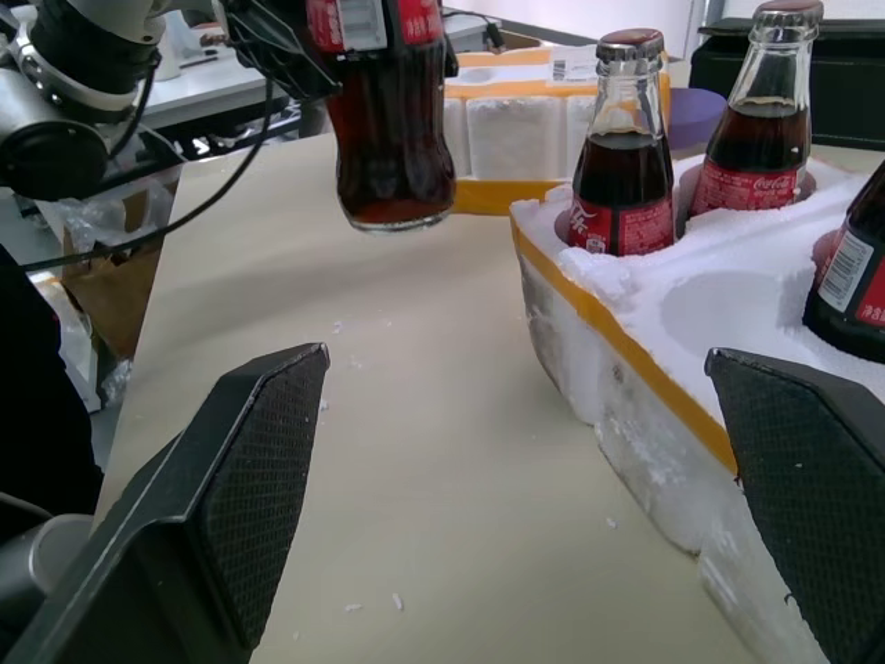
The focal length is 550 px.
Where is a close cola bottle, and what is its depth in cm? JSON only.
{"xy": [761, 144], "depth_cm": 26.4}
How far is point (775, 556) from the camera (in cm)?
7.9
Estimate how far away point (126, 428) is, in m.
0.359
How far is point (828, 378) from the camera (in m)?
0.077
